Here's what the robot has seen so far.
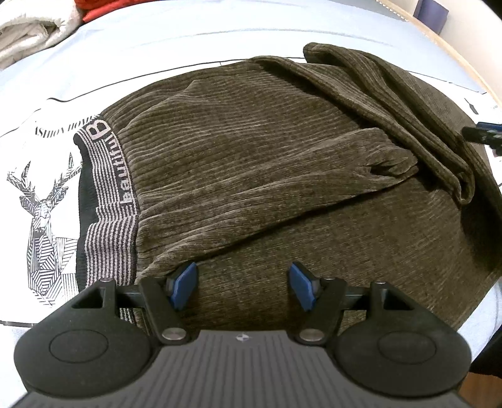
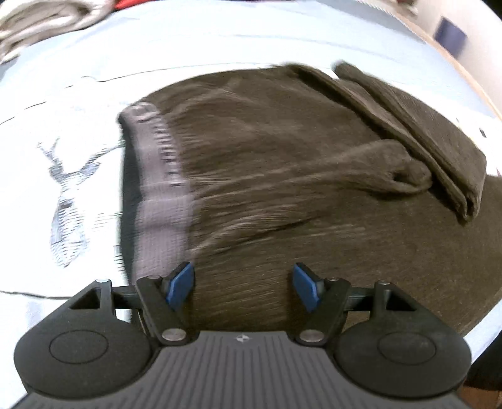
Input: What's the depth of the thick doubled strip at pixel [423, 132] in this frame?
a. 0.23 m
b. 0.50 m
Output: a
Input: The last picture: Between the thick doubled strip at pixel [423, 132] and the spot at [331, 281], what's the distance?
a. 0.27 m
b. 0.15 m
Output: a
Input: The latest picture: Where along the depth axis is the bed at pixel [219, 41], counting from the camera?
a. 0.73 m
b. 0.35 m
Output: b
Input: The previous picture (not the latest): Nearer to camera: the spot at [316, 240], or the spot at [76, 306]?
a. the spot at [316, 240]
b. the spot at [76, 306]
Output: b
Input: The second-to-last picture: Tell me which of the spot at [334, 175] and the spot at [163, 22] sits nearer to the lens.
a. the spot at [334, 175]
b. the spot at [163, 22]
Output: a
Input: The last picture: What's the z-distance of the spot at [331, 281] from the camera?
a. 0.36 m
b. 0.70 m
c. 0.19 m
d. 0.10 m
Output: d
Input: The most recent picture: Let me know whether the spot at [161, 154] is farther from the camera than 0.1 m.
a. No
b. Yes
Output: b
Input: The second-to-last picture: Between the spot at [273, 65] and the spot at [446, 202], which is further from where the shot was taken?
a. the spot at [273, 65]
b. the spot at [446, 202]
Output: a
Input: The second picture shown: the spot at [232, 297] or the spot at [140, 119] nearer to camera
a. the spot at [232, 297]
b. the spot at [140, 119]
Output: a
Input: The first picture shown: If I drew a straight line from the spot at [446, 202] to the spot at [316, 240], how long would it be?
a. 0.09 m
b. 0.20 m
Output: b
